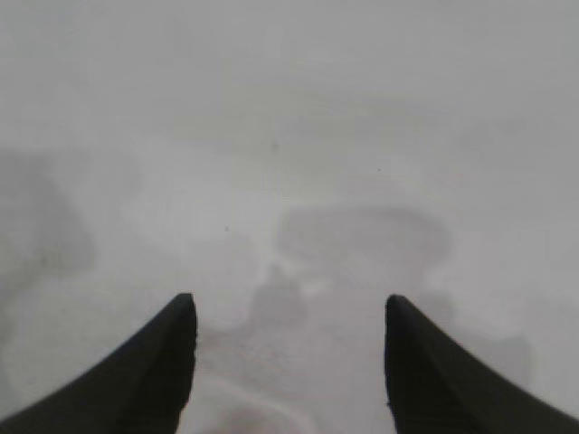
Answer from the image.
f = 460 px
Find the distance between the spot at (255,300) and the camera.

8.9 inches

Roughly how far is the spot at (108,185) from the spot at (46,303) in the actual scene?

2.7 inches

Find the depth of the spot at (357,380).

8.4 inches

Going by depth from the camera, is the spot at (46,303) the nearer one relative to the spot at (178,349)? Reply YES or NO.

NO

